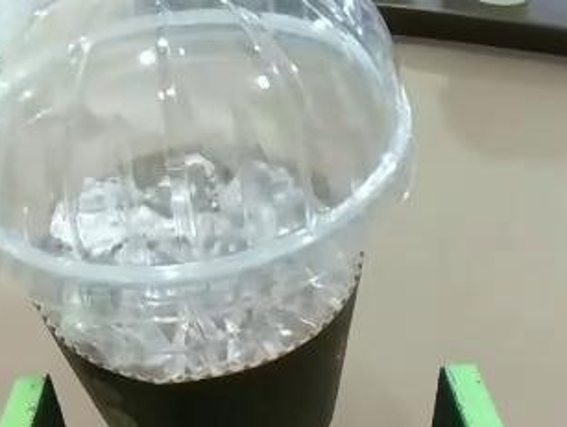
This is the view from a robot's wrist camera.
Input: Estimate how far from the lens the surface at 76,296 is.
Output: Roughly 9.9 centimeters from the viewpoint.
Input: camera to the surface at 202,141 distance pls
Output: It's about 9.5 centimeters away.
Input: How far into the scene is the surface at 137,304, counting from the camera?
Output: Looks like 10.0 centimeters.
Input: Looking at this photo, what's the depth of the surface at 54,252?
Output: I'd estimate 9.9 centimeters.
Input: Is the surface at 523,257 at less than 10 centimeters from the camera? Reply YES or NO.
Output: NO
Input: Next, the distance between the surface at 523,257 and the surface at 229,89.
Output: approx 23.3 centimeters
